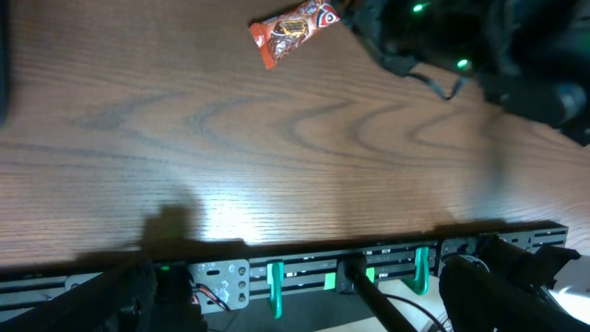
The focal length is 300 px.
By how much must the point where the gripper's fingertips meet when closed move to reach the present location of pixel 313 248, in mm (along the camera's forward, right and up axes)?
(335, 25, -84)

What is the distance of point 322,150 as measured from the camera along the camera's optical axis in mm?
409

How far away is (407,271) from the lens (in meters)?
0.463

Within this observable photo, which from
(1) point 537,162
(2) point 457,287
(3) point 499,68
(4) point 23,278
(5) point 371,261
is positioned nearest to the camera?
(2) point 457,287

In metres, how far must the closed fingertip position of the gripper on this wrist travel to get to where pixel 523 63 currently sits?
0.185

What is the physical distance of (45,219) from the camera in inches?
13.02

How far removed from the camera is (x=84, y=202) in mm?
338

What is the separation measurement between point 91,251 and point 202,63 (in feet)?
0.843

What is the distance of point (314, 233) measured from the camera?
1.405 feet

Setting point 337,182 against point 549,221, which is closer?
point 337,182

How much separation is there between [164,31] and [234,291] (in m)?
0.320

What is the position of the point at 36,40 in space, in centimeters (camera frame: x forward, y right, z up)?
(30.1, -26.5, 12.8)

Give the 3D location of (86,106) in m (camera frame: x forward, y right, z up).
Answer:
(0.323, -0.230, 0.065)

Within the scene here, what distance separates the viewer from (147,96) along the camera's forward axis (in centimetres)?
33.8

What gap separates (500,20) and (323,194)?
28.5 cm

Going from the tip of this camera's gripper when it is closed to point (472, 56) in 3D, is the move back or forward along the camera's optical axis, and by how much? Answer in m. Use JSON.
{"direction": "forward", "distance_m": 0.107}

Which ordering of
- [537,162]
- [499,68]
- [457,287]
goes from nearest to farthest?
[457,287] < [499,68] < [537,162]

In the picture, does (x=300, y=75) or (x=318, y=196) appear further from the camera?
(x=318, y=196)

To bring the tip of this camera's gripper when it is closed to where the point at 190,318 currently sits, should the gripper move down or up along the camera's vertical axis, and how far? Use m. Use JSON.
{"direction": "down", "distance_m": 0.150}

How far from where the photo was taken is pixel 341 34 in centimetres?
38.8

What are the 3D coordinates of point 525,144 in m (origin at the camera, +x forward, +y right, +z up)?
(0.513, 0.396, 0.039)

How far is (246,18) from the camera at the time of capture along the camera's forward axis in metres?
0.353

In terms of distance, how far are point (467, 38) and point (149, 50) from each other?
31.1 cm

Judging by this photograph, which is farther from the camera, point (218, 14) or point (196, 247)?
point (196, 247)

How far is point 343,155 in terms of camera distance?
0.419 m

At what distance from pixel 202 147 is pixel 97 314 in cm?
30.7

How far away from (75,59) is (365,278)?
427mm
